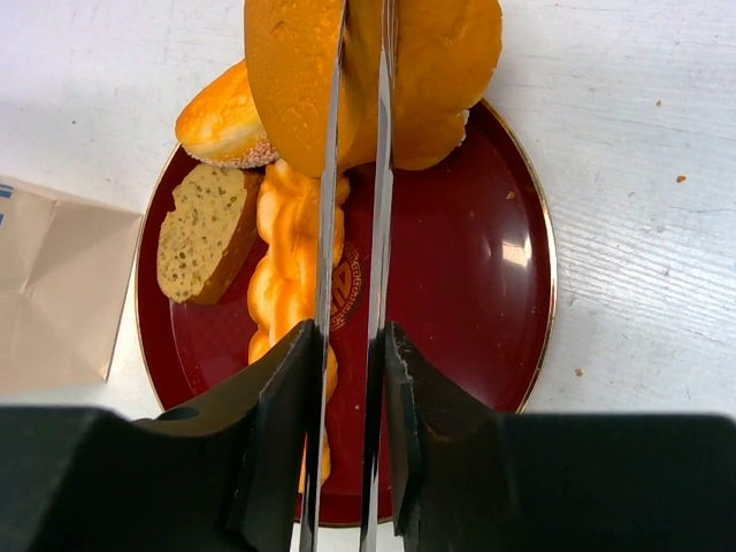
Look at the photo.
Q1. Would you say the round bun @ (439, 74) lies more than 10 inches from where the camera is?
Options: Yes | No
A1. No

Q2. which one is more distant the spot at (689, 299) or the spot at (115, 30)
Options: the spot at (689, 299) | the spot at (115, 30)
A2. the spot at (115, 30)

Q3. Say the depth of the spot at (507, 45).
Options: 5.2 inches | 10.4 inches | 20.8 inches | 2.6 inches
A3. 10.4 inches

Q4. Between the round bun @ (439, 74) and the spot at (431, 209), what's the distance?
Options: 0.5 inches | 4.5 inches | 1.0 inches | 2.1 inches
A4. 4.5 inches

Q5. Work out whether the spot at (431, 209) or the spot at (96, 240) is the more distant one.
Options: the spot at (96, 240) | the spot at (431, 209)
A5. the spot at (96, 240)

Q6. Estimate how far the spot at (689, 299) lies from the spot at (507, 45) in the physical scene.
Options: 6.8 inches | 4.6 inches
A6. 6.8 inches

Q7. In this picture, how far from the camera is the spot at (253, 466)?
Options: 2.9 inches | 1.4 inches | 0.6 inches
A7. 2.9 inches

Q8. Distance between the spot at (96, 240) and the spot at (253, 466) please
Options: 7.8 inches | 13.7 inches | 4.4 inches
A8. 13.7 inches

